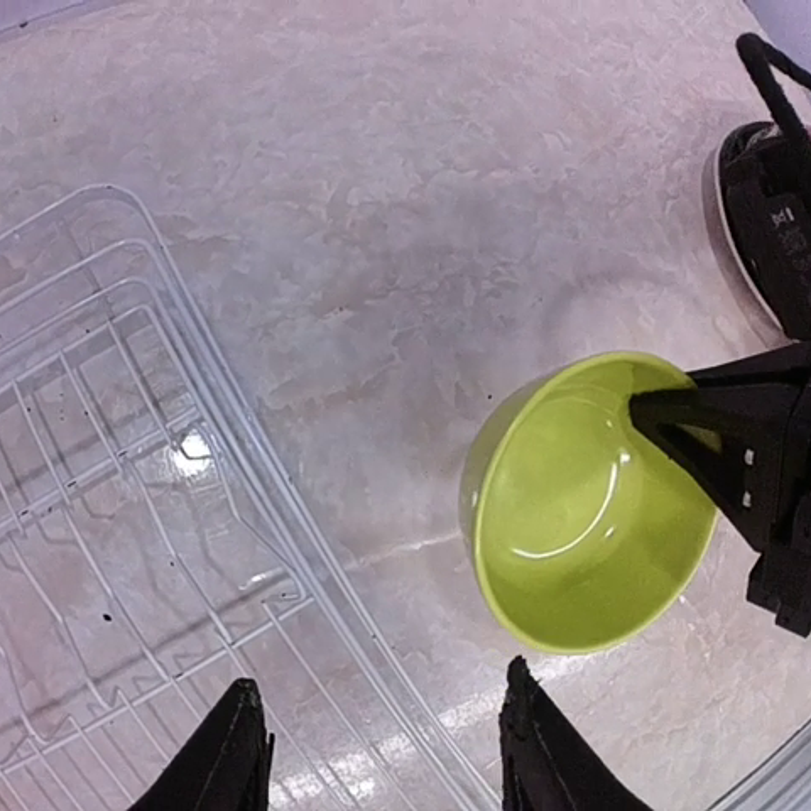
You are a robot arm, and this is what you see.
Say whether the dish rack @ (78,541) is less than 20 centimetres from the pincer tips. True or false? false
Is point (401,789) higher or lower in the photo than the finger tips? lower
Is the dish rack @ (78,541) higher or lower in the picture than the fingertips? higher
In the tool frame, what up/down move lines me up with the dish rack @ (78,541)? 10.1 centimetres down
